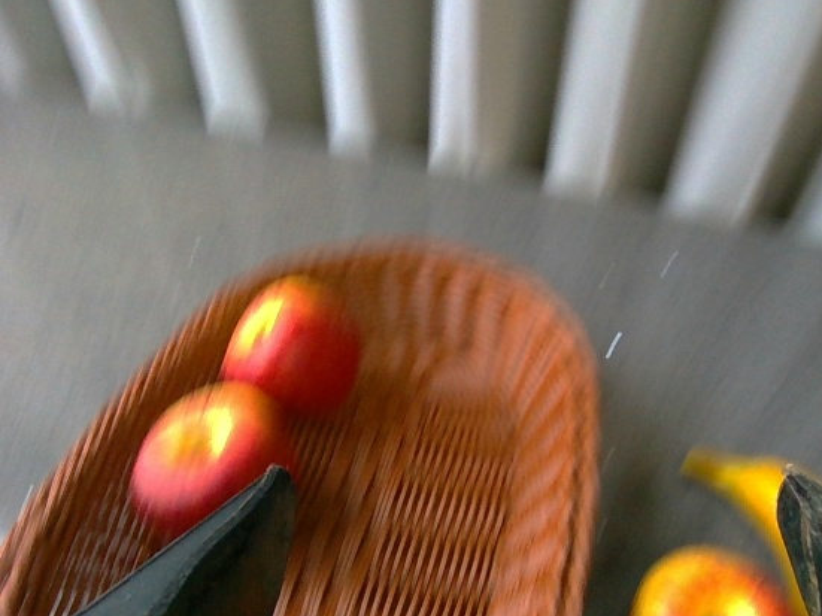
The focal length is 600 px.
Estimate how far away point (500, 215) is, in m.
0.594
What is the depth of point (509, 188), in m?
0.640
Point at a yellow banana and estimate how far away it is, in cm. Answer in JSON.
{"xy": [748, 481], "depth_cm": 33.9}
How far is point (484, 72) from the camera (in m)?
0.557
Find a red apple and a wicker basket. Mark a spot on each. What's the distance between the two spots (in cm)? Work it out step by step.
Red apple: pixel (296, 339), depth: about 31.6 cm
Wicker basket: pixel (433, 597), depth: about 28.7 cm
Difference across the image: about 14.7 cm
Depth difference = 31.6 - 28.7 = 2.9 cm
Straight-line distance = sqrt(difference across the image^2 + depth difference^2) = sqrt(14.7^2 + 2.9^2) = 15.0 cm
